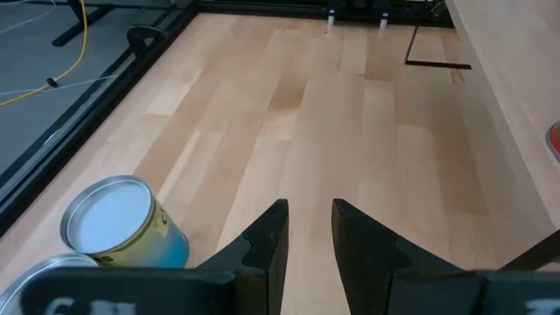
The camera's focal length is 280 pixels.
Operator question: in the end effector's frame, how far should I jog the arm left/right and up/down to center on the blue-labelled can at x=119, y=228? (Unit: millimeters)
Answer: left by 132 millimeters / down by 64 millimeters
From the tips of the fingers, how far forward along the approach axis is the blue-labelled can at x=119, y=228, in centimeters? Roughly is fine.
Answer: roughly 8 centimeters
